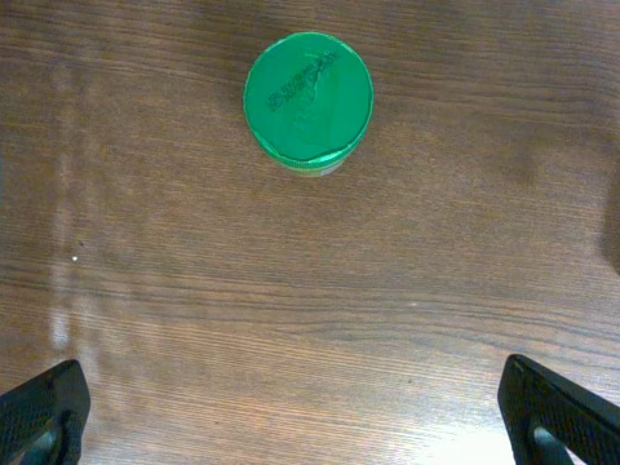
I'd like the distance from the camera to the point at 124,52. A rough figure will do. -> About 12 in.
For the point at 597,138 and the point at 256,124, whose distance to the camera is larger? -> The point at 597,138.
What's the straight distance from the point at 171,78 over to the point at 438,302? A rough figure will do. -> About 10 in.
What is the direct line distance between the point at 505,125 and the point at 124,52? A rough figure will do. -> About 11 in.
How far back from the lens is the point at 171,78? A rough figure will do. -> About 12 in.
Any idea how far the point at 256,124 is from the point at 393,311? A rough figure will do. -> About 7 in.
Tell me how far into the scene the point at 505,125 sits, measured from the camera. A rough figure will do. -> About 12 in.
I'd like the distance from the camera to the point at 438,302. A rough figure will do. -> About 12 in.
